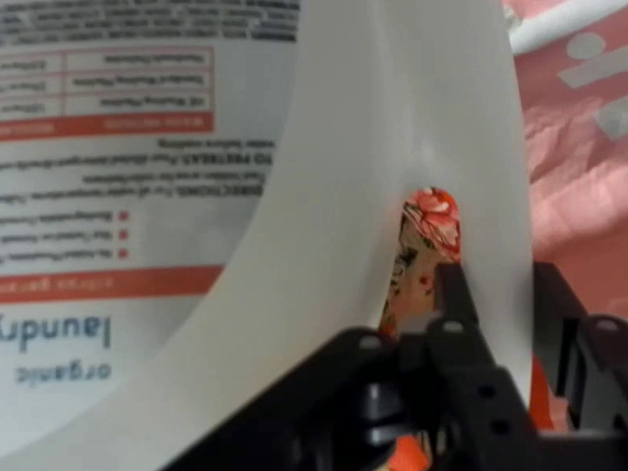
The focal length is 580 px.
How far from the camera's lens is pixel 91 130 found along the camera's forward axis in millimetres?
126

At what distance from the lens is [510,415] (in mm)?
89

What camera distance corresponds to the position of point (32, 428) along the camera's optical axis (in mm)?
124

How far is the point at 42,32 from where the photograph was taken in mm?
130

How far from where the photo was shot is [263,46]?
128 mm

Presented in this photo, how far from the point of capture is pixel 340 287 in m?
0.14

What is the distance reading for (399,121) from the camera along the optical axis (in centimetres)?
14.6

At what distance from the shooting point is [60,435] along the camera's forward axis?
0.407ft

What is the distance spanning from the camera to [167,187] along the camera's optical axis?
12.5 cm

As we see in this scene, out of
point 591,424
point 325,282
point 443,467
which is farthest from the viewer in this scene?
point 325,282

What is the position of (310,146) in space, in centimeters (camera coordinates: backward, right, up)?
(-13.2, -0.1, 2.0)

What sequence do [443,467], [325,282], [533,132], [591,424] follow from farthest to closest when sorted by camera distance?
[533,132], [325,282], [591,424], [443,467]

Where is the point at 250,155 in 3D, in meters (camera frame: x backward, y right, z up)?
(-0.127, -0.013, 0.017)

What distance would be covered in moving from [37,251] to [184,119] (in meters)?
0.04

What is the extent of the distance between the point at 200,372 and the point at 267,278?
0.95 inches

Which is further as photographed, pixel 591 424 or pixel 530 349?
pixel 530 349

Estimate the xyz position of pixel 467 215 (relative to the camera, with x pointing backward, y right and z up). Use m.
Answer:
(-0.153, 0.042, 0.005)

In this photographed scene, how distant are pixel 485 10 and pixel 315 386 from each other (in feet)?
0.35

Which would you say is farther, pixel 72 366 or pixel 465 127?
pixel 465 127

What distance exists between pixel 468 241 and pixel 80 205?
0.09m

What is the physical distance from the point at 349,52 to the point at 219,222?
0.163 feet

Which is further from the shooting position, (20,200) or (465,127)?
(465,127)

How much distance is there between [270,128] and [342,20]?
0.104ft
